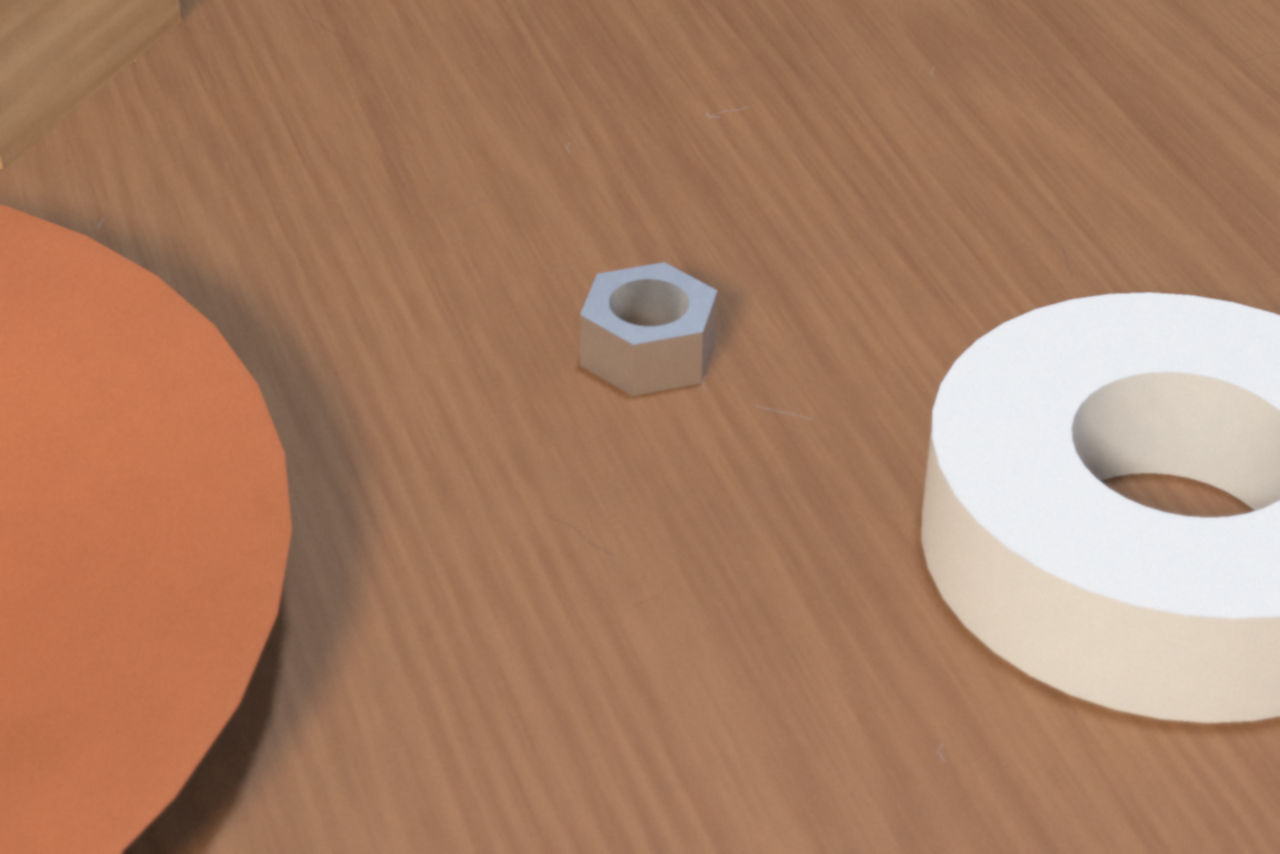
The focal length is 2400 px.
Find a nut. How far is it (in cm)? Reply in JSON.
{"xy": [648, 328], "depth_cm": 36.6}
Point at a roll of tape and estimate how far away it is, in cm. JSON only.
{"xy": [1092, 550], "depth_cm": 31.4}
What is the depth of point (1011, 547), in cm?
31.4
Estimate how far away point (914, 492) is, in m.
0.352
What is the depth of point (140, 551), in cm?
32.3
